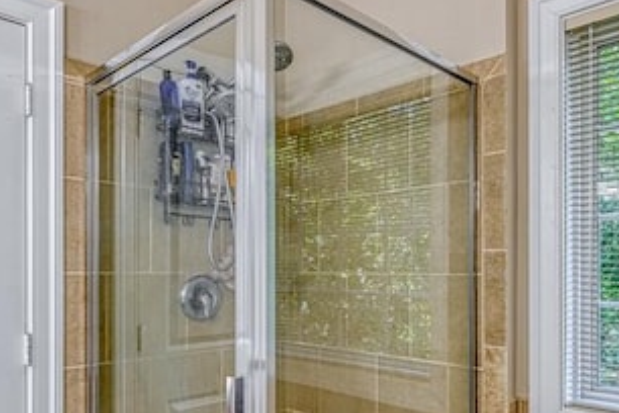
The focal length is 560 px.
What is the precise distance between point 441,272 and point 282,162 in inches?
27.4

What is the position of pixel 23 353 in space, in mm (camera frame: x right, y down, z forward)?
(-833, 431, 1578)

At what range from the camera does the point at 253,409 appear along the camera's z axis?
1.15m

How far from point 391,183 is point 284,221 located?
49 cm

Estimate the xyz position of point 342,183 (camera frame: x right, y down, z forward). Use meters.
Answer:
(0.09, -0.05, 1.55)

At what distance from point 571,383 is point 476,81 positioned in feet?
3.16

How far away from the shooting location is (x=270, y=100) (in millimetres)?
1245

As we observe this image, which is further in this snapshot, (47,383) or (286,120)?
(47,383)

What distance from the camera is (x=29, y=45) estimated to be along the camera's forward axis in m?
1.71

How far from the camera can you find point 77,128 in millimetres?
1773

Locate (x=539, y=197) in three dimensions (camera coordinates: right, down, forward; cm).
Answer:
(69, -2, 168)

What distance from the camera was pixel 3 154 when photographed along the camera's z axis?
1618 millimetres

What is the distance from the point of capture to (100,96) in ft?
5.91

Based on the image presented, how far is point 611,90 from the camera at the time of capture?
5.34 ft

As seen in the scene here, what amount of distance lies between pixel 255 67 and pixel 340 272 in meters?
0.56

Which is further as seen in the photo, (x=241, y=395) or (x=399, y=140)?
(x=399, y=140)

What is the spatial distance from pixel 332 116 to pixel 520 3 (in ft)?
2.45

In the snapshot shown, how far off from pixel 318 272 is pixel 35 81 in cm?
102

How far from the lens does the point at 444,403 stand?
1.64 metres

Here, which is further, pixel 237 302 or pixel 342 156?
pixel 342 156

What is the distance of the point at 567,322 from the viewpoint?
1.60 metres
